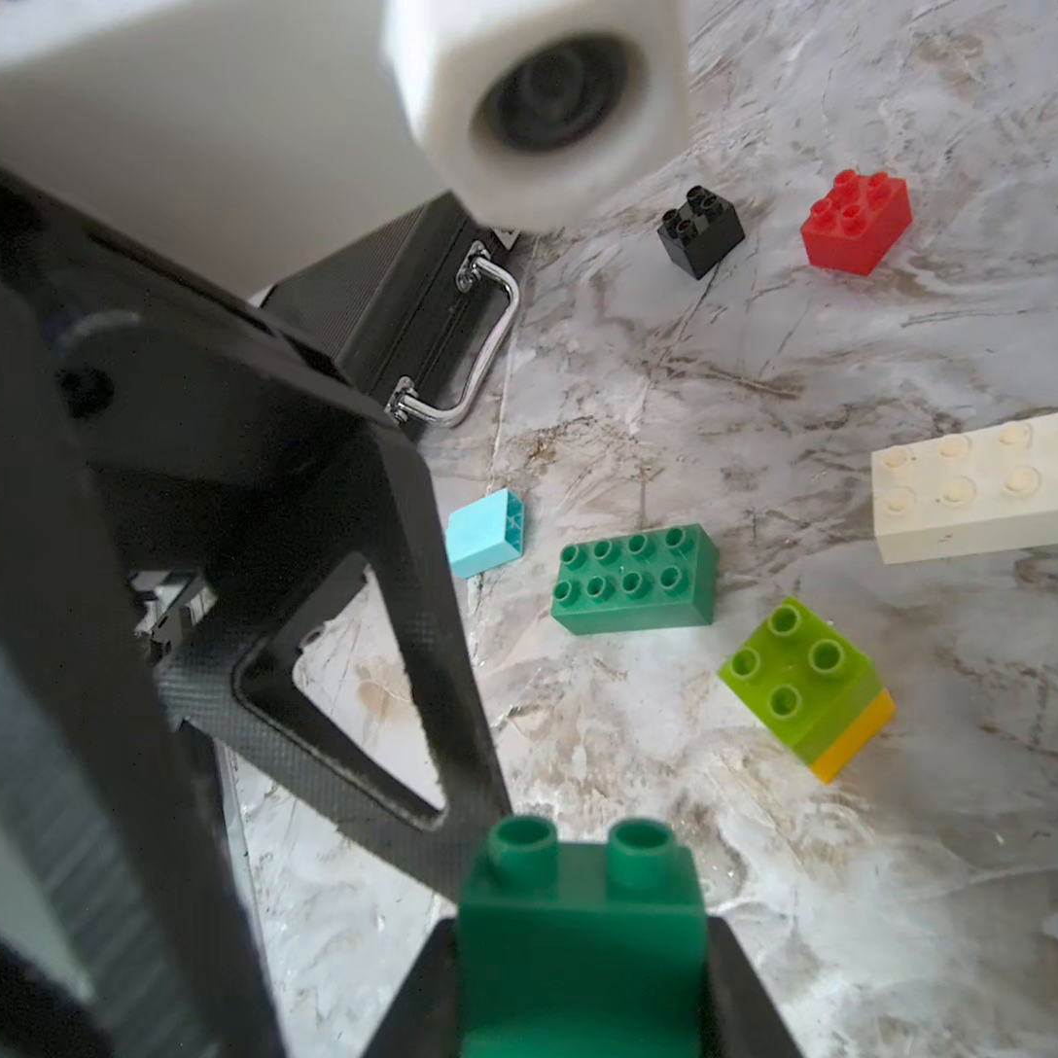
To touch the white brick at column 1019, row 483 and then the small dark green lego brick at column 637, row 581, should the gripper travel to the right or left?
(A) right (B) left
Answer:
(B)
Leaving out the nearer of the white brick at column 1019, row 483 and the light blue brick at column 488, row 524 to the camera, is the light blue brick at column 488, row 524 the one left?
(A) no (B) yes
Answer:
(B)
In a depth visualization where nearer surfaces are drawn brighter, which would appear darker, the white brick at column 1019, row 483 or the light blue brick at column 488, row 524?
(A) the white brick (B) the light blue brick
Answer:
(B)
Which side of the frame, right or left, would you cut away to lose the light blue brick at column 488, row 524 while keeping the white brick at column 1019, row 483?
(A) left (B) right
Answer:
(A)
